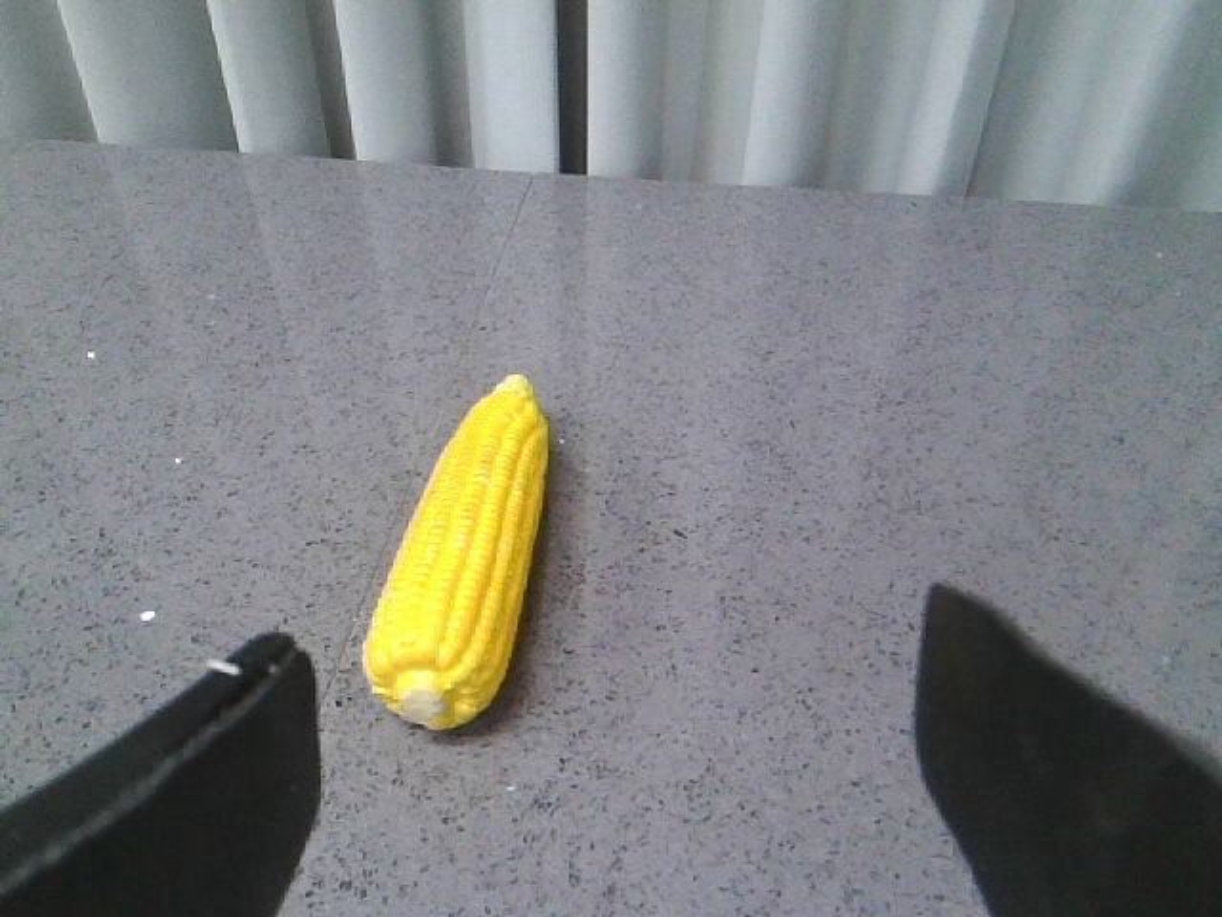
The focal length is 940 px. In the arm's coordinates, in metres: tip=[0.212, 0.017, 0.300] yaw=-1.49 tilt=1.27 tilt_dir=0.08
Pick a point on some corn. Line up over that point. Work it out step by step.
Corn: pixel (440, 644)
Where the gripper would land: below the picture
Error right in the picture ≈ -0.059 m
Error up in the picture ≈ 0.126 m
Picture right, in the arm's axes = (cos(yaw), sin(yaw)) = (cos(-1.49), sin(-1.49)) = (0.081, -0.997)
Picture up, in the arm's axes = (-sin(yaw), cos(yaw)) = (0.997, 0.081)
Move = error right · picture right + error up · picture up = -0.059 · (0.081, -0.997) + 0.126 · (0.997, 0.081) = (0.121, 0.069) m
New position = tip + move = (0.212, 0.017) + (0.121, 0.069) = (0.333, 0.086) m
Length of the move = √(0.121² + 0.069²) = 0.139 m
Already lined up (within 0.02 m)? 0.139 ≥ 0.02, so no
